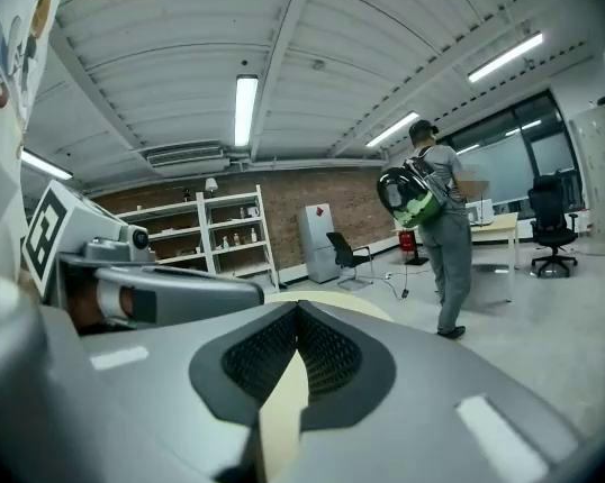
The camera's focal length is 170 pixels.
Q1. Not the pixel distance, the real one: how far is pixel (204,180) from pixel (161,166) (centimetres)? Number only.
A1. 89.8

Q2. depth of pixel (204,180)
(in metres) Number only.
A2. 2.992

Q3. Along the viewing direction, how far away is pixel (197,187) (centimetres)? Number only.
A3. 294.7

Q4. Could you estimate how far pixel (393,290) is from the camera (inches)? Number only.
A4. 91.3

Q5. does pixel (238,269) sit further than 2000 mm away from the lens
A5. Yes.

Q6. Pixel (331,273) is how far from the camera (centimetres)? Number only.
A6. 334.5

